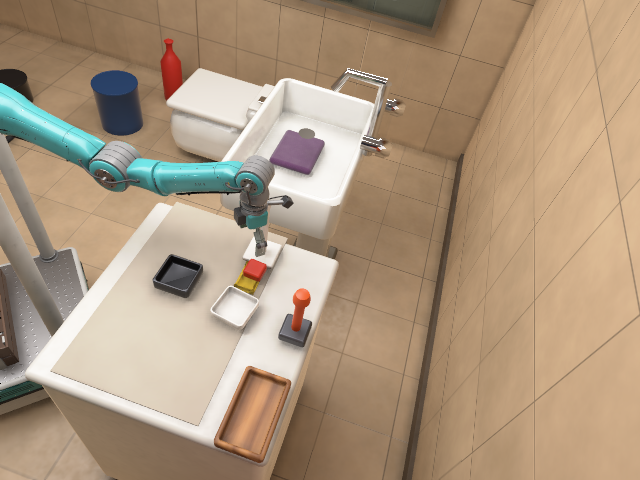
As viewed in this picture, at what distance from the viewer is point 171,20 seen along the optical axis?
320.7cm

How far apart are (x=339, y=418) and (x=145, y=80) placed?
270.5 cm

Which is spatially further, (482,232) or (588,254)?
(482,232)

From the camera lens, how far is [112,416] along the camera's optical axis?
118.8 cm

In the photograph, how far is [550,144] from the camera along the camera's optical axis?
4.951 ft

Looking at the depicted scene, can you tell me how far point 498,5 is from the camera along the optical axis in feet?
8.431

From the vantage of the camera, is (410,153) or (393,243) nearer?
(393,243)

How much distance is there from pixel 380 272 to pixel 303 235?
54.0 cm

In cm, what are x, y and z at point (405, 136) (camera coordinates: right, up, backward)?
(58.9, 71.3, -331.1)

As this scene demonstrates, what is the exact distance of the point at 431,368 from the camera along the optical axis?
7.038 ft

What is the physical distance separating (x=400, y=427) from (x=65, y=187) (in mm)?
2169

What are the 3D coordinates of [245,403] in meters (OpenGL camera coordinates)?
(-0.178, -0.390, -1.148)

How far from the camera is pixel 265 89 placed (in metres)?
2.767

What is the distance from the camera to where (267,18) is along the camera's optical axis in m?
3.001

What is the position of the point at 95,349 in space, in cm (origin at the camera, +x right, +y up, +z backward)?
(-55.6, -27.1, -119.0)

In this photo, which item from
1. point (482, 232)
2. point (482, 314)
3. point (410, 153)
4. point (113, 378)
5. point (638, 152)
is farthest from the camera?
point (410, 153)

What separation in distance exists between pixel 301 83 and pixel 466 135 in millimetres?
1425

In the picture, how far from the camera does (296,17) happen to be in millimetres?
2942

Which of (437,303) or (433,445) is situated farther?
(437,303)

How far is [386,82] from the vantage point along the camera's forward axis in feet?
5.636

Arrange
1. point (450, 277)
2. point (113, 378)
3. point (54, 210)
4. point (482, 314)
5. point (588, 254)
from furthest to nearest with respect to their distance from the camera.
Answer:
point (54, 210), point (450, 277), point (482, 314), point (113, 378), point (588, 254)

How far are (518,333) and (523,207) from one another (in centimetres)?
49.1

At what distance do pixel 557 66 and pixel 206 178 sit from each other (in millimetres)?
1343
